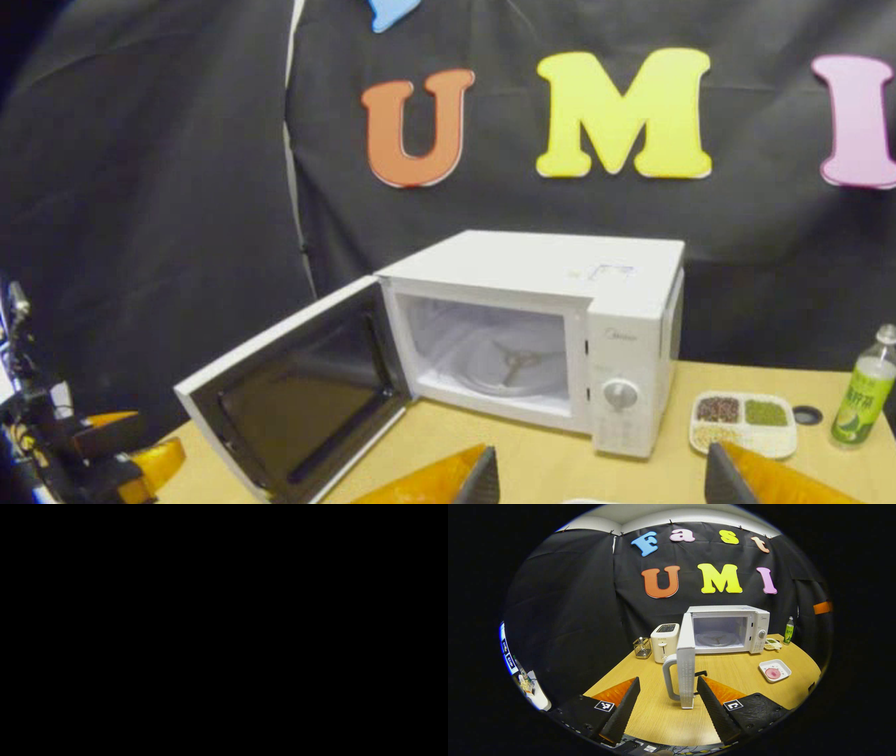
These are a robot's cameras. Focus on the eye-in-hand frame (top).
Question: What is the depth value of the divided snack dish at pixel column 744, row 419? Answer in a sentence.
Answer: In camera coordinates, the divided snack dish at pixel column 744, row 419 has a depth of 44.4 centimeters.

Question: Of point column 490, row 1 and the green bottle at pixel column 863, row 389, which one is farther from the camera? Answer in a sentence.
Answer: In terms of distance to the camera, between the green bottle at pixel column 863, row 389 and point column 490, row 1 the larger belongs to point column 490, row 1.

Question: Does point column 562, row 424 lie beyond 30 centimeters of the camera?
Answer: Yes.

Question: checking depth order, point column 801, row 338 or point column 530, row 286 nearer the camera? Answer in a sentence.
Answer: Comparing point column 801, row 338 and point column 530, row 286, the smaller distance from the camera belongs to point column 530, row 286.

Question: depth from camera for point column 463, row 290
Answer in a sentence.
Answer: From where the picture was taken, point column 463, row 290 is about 56.7 centimeters away.

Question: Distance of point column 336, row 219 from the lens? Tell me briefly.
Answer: The depth of point column 336, row 219 is 124.6 centimeters.

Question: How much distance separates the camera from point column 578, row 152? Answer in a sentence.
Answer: Seen from the camera, point column 578, row 152 lies at a depth of 82.1 centimeters.

